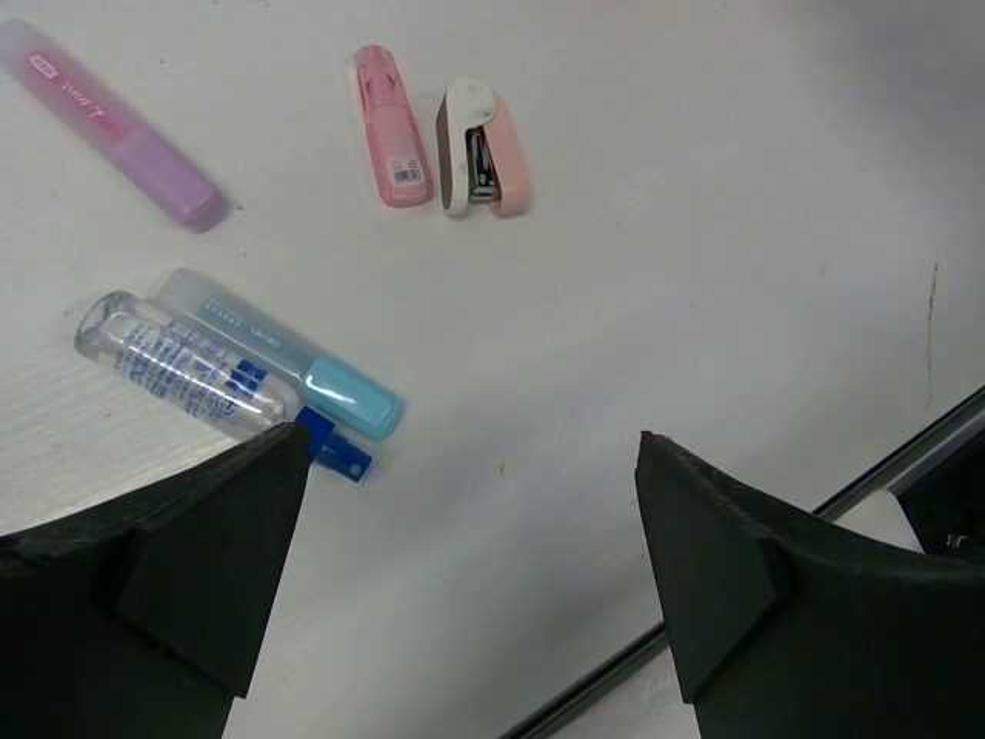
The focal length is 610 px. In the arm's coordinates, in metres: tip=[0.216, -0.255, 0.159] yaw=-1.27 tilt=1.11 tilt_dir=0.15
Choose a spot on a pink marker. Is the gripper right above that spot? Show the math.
Pink marker: at (33, 57)
Where the gripper would land: (392, 469)
Error right in the picture ≈ -0.165 m
Error up in the picture ≈ 0.173 m
Picture right, in the arm's axes = (cos(yaw), sin(yaw)) = (cos(-1.27), sin(-1.27)) = (0.296, -0.955)
Picture up, in the arm's axes = (-sin(yaw), cos(yaw)) = (0.955, 0.296)
Move = error right × picture right + error up × picture up = -0.165 × (0.296, -0.955) + 0.173 × (0.955, 0.296) = (0.116, 0.209) m
New position = tip + move = (0.216, -0.255) + (0.116, 0.209) = (0.332, -0.046) m
Distance to move = √(0.116² + 0.209²) = 0.239 m
Lined up (within 0.02 m)? 0.239 ≥ 0.02, so no
